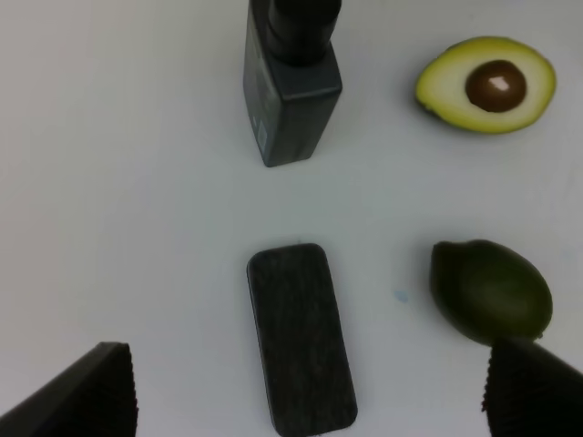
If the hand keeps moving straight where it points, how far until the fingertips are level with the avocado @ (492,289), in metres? 0.177 metres in the pointing direction.
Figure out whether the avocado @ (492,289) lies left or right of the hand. Pretty sure it's right.
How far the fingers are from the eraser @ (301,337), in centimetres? Something like 21.7 centimetres.
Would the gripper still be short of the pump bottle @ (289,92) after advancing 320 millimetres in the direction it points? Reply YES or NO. NO
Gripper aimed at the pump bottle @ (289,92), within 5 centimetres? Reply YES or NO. YES
